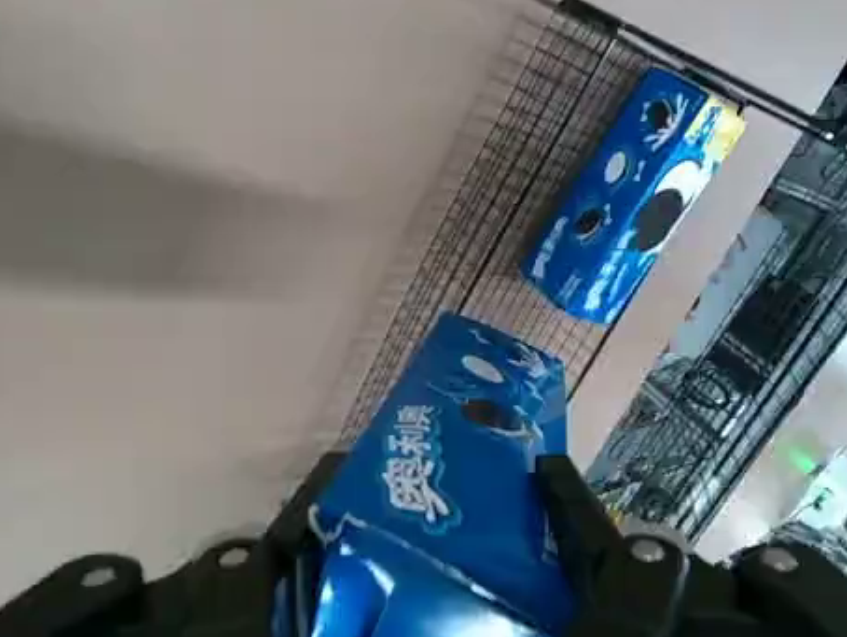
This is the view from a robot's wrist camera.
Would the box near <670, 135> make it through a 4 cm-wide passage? no
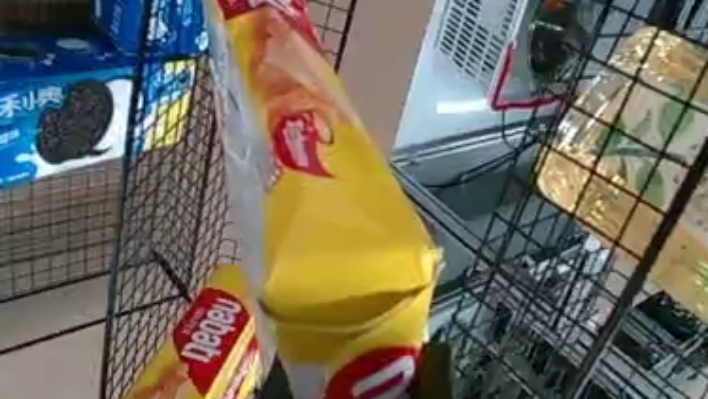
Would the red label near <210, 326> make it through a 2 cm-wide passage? no
